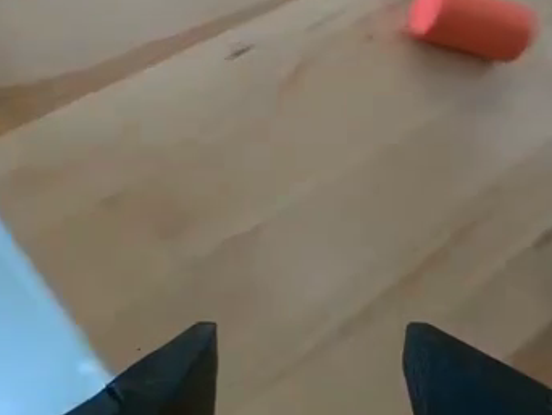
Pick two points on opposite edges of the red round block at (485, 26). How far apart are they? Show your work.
Physical size ≈ 6.9 cm
Edges: (412, 4), (532, 41)
Size in pixels = √((532 − 412)² + (41 − 4)²) = 126 px
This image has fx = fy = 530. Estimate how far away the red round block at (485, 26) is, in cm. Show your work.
Depth = focal length × physical size / size in pixels = 530 × 6.9 / 126 = 29.0 cm
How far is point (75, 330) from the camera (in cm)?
22.2
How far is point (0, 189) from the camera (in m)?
0.219
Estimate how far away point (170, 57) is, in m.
0.247
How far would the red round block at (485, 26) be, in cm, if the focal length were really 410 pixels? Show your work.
Depth = focal length × physical size / size in pixels = 410 × 6.9 / 126 = 22.5 cm
